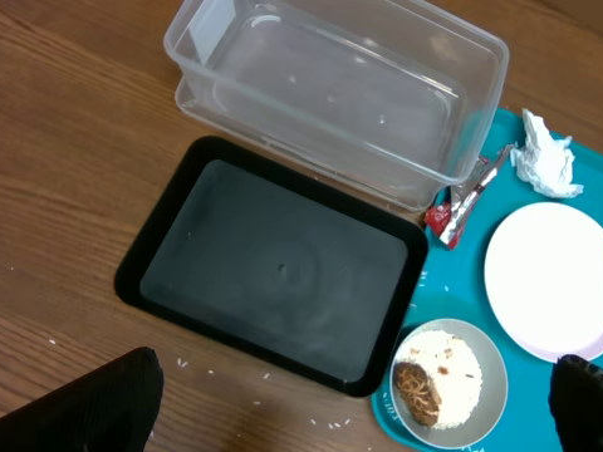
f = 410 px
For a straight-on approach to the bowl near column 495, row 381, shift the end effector 0.144 m to the right and 0.257 m down.
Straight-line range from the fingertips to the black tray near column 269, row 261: 0.348 m.
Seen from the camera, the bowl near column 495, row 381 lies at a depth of 0.422 m.
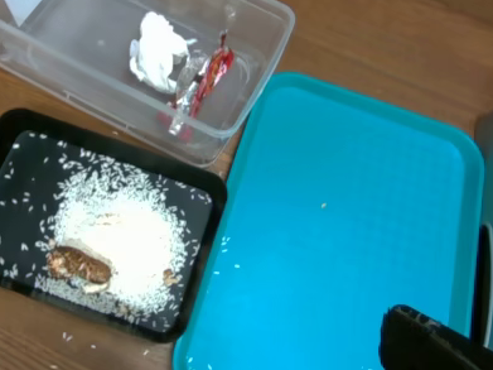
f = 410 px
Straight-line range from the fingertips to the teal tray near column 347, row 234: 0.431 m.
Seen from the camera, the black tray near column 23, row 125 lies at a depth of 0.482 m.
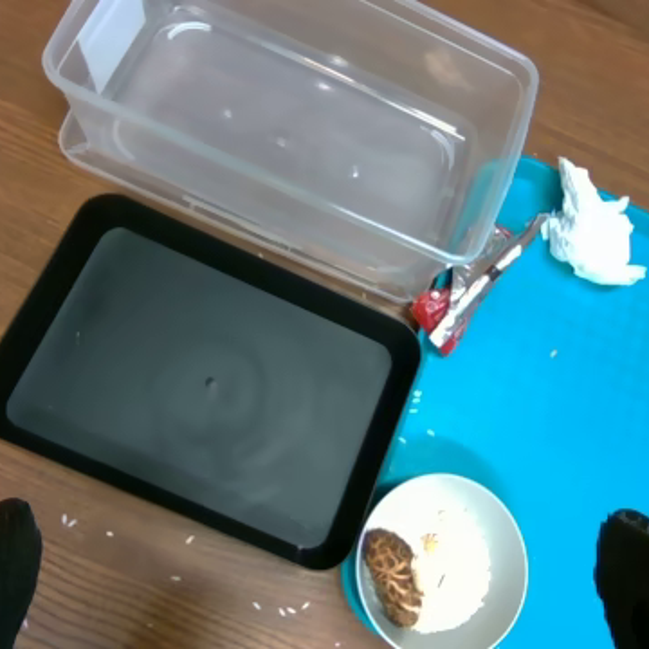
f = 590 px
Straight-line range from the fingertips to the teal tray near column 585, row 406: 0.450 m.
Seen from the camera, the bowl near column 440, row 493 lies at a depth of 0.436 m.
